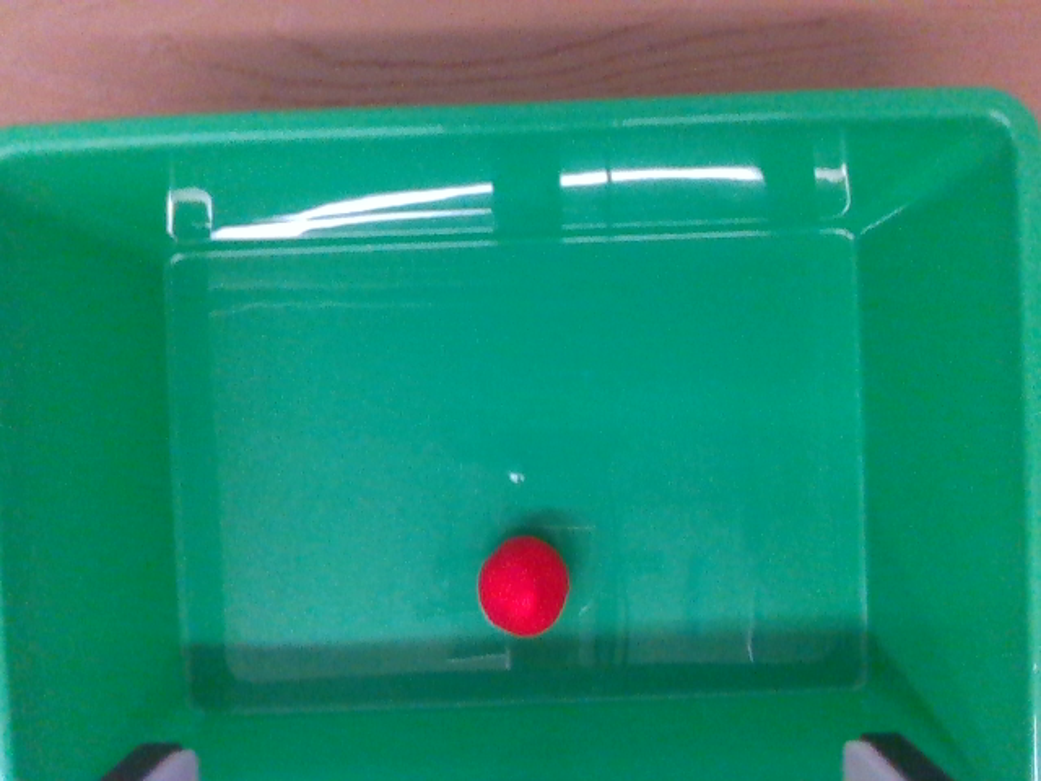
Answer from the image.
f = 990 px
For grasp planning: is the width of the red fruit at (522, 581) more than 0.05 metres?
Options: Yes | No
No
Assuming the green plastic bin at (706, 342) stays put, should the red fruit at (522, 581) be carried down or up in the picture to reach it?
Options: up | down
up
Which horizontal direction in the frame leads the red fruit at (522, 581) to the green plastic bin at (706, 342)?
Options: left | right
right
